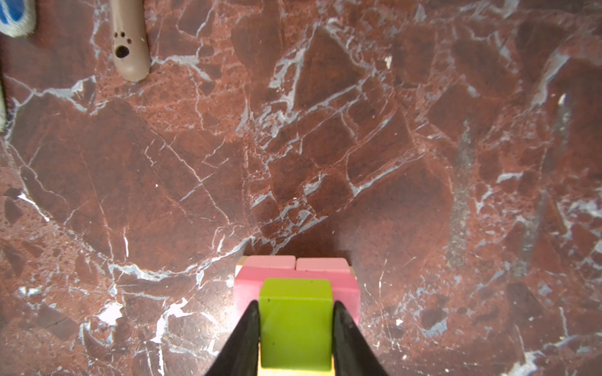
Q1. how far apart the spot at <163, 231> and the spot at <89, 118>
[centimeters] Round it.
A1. 9 cm

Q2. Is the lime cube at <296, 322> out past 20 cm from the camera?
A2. no

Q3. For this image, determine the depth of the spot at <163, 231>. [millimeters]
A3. 149 mm

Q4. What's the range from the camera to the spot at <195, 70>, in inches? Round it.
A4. 5 in

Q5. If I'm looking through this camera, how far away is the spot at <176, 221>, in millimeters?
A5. 147 mm

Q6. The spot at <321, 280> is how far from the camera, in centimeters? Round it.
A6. 10 cm

